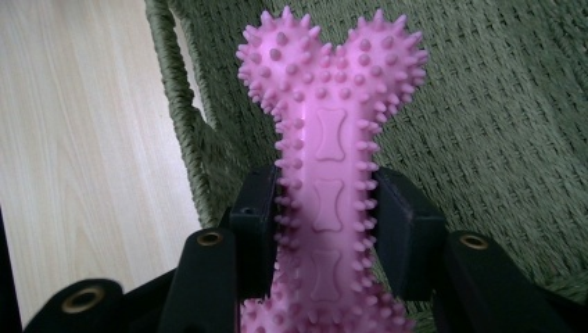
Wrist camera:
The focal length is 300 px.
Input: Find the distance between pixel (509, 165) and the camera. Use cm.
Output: 22 cm
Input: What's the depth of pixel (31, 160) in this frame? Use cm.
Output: 28 cm
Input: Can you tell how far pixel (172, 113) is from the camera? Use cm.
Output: 13 cm
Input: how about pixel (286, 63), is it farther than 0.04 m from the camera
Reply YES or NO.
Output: YES
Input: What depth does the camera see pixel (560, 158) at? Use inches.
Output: 8 in
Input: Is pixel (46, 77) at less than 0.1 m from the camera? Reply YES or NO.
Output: NO
